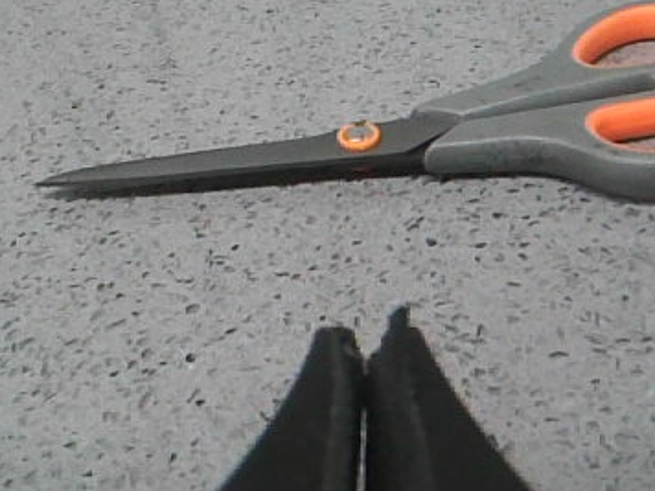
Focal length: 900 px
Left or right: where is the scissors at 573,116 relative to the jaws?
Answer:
Right.
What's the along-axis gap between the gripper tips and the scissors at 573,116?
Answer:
Around 11cm.
